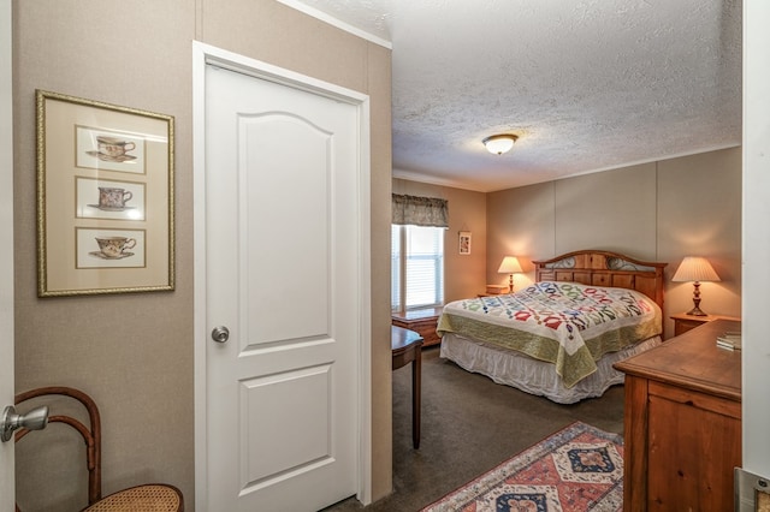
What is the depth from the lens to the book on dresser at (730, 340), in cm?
154.8
